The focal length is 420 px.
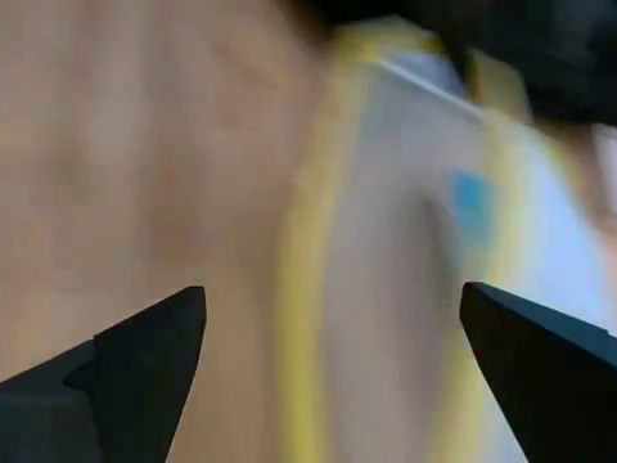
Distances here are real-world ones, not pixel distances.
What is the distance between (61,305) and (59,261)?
0.074 feet

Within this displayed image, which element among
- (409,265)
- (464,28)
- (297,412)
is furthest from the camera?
(409,265)

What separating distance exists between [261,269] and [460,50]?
146mm

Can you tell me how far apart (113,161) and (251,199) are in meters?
0.081

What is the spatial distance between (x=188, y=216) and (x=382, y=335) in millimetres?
131

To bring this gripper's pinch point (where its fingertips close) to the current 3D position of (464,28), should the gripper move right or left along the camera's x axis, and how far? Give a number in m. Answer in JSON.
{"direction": "right", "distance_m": 0.050}

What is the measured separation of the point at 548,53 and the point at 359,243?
8.62 inches

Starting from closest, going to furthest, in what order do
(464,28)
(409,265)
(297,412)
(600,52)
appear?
1. (464,28)
2. (297,412)
3. (409,265)
4. (600,52)

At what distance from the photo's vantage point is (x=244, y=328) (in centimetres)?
22.0

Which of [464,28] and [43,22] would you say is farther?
[43,22]

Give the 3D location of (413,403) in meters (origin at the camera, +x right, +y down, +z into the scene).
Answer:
(0.058, 0.096, 0.233)

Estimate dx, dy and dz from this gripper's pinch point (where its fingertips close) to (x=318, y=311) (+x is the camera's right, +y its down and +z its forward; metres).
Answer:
(-0.003, 0.027, 0.127)

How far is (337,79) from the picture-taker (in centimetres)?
31.3

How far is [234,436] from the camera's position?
199 millimetres

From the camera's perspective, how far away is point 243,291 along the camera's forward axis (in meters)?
0.228

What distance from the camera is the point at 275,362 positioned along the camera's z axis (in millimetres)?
219

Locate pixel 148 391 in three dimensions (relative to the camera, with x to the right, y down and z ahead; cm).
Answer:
(-2.9, 2.9, 7.3)

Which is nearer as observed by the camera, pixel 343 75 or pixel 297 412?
pixel 297 412

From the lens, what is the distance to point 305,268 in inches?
9.63

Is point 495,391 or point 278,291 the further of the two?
point 278,291

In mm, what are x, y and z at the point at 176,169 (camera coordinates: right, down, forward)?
(-78, -37, 244)

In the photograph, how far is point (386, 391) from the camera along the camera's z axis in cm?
23.0

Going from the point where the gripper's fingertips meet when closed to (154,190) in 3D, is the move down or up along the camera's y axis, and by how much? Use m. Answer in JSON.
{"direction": "up", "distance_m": 0.042}

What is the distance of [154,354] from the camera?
75mm

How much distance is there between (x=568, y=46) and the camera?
331mm

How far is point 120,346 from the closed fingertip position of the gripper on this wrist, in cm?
5.6

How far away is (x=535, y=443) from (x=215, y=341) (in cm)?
16.2
